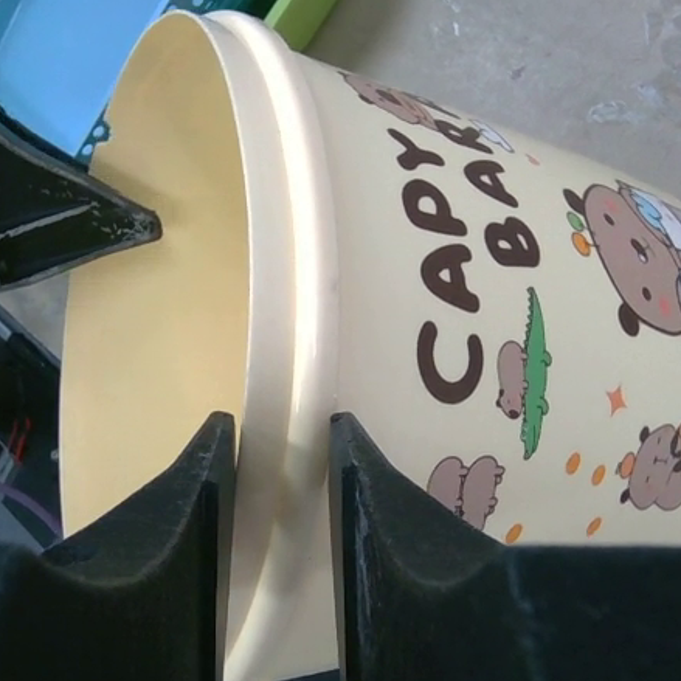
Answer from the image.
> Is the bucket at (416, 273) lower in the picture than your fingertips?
no
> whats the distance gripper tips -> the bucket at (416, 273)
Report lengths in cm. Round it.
6
